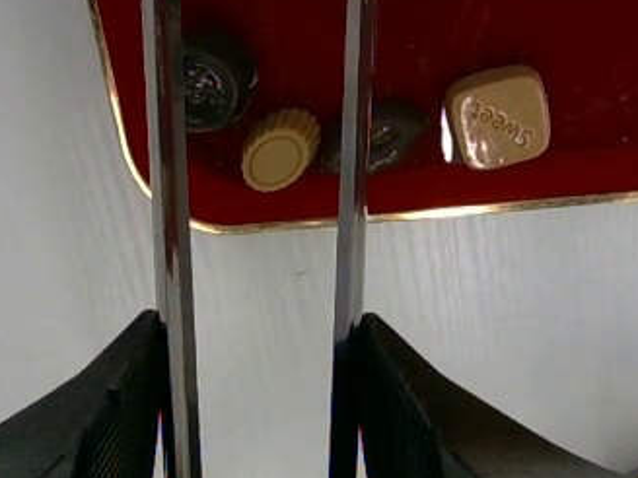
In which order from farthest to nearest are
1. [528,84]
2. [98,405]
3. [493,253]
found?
[493,253] > [528,84] > [98,405]

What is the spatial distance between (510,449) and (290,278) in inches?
6.45

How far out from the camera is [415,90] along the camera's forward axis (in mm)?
217

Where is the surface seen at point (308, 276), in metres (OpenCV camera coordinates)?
(-0.004, 0.012, 0.245)

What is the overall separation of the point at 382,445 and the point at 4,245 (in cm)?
18.6

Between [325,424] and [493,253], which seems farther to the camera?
[325,424]

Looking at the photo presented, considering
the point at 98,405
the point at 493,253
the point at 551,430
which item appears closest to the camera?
the point at 98,405

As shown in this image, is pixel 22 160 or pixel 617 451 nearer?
pixel 22 160

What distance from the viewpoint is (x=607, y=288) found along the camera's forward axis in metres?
0.238

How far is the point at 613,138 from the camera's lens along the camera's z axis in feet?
0.714

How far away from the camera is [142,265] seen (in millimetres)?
248

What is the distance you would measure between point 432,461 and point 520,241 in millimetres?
162

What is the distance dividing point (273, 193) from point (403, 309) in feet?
0.197

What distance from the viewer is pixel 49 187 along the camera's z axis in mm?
240

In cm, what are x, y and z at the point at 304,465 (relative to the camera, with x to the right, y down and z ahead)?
(-0.5, 8.2, 27.5)

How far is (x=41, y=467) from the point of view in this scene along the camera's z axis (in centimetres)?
7.5

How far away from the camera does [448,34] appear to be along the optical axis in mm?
211

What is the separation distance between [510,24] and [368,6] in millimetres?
39

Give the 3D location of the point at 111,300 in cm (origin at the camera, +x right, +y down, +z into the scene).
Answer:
(-7.0, 2.1, 25.5)

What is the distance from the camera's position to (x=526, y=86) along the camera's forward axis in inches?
8.03

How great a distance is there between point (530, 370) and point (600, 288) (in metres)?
0.035

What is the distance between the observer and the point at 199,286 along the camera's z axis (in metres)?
0.250

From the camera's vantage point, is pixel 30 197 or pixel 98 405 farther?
pixel 30 197
